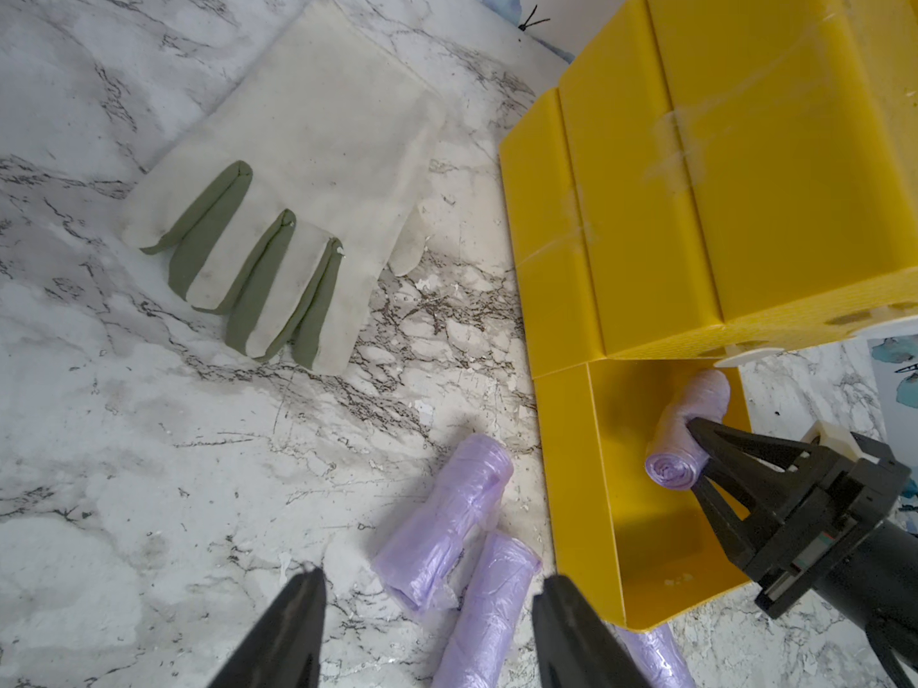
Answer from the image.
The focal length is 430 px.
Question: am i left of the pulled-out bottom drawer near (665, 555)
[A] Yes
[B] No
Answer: [A]

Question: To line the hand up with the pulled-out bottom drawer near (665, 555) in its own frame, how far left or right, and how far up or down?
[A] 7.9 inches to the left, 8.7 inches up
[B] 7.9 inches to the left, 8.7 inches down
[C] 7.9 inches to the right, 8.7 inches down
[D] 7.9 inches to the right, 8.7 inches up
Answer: [C]

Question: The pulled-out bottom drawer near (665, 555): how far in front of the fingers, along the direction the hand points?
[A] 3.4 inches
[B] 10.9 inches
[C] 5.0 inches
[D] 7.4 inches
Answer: [D]

